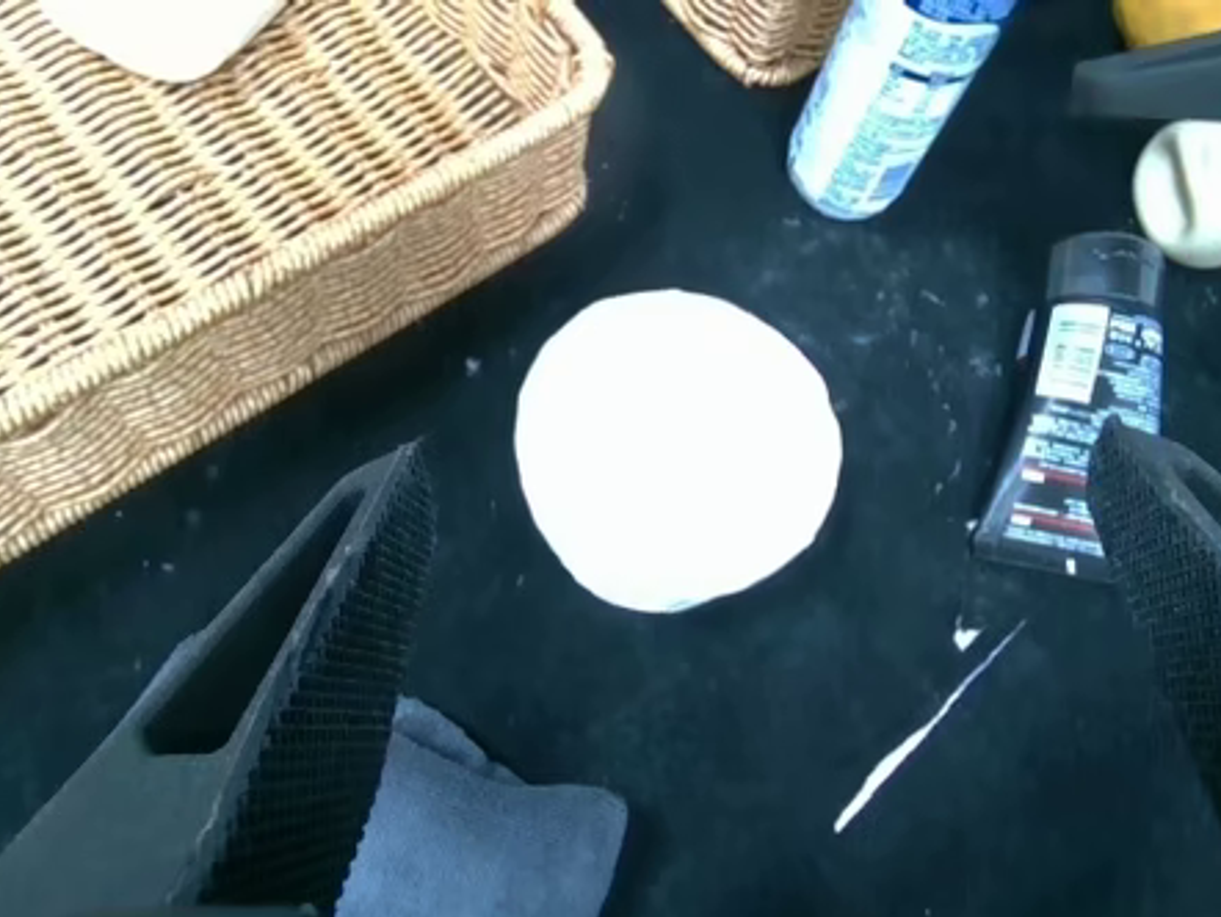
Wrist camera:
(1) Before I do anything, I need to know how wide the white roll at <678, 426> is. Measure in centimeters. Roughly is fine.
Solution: 10 centimeters
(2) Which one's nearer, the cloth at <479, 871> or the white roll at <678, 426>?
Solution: The cloth
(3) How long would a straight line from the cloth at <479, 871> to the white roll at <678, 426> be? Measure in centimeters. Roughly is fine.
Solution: 14 centimeters
